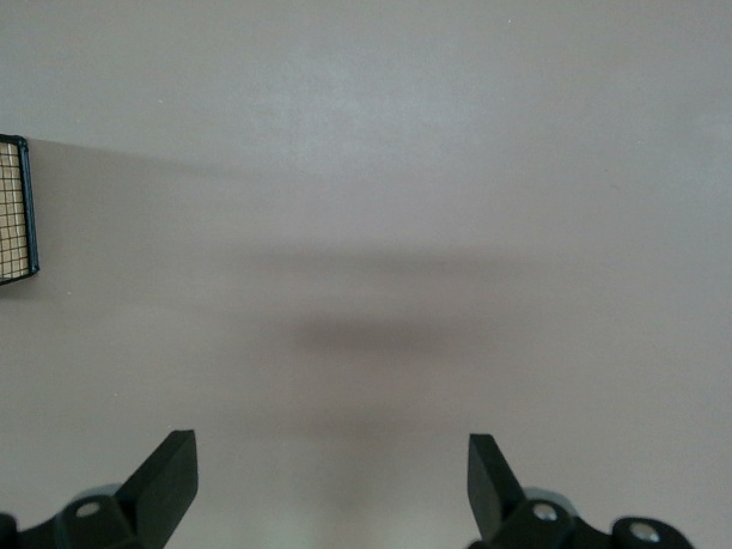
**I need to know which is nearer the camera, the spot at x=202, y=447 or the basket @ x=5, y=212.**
Comparing how far the spot at x=202, y=447 and the basket @ x=5, y=212 are from the camera, the nearer is the basket @ x=5, y=212.

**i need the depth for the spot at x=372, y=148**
The distance from the camera to the spot at x=372, y=148 is 524 millimetres.

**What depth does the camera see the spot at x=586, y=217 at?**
Looking through the camera, the spot at x=586, y=217 is about 542 millimetres away.

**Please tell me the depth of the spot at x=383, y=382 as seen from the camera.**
The spot at x=383, y=382 lies at roughly 582 millimetres from the camera.

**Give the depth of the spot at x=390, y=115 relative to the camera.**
Looking through the camera, the spot at x=390, y=115 is about 517 millimetres away.

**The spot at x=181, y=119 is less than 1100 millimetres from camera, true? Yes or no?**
yes

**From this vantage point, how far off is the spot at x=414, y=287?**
Relative to the camera, the spot at x=414, y=287 sits at a depth of 558 millimetres.

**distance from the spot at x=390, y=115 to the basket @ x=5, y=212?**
The straight-line distance between the spot at x=390, y=115 and the basket @ x=5, y=212 is 440 millimetres.

